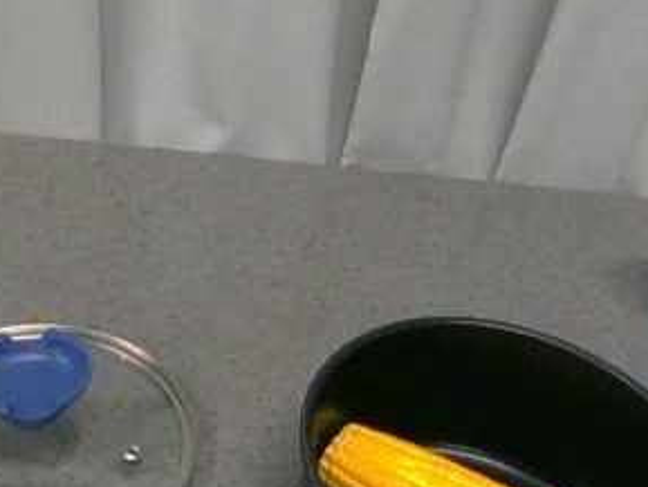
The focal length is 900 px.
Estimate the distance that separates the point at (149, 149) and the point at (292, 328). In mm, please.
246

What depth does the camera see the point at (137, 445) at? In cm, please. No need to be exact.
46

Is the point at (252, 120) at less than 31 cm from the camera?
No.

